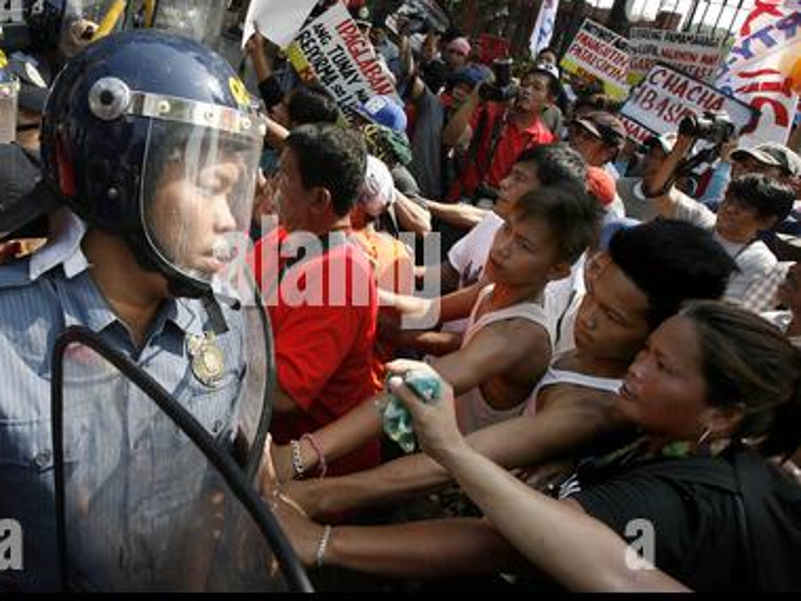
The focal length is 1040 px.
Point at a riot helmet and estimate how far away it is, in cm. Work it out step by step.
Pixel: (157, 150)
Opposite edges: (100, 41), (218, 273)
Apparent size = √((218 − 100)² + (273 − 41)²) = 260 px
Actual size ≈ 33.4 cm
Distance = focal length × actual size ÷ apparent size = 1040 × 33.4 ÷ 260 = 133.6 cm
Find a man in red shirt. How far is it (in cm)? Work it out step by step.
Pixel: (321, 289)
Opposite edges: (317, 125), (334, 471)
Apparent size = √((334 − 317)² + (471 − 125)²) = 346 px
Actual size ≈ 64.8 cm
Distance = focal length × actual size ÷ apparent size = 1040 × 64.8 ÷ 346 = 194.8 cm
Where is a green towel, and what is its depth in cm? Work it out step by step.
Pixel: (401, 412)
Opposite edges: (393, 439), (426, 374)
Apparent size = √((426 − 393)² + (439 − 374)²) = 73 px
Actual size ≈ 10.3 cm
Distance = focal length × actual size ÷ apparent size = 1040 × 10.3 ÷ 73 = 146.7 cm
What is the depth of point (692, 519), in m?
1.338
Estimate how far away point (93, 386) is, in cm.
106.0
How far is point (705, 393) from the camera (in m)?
1.449
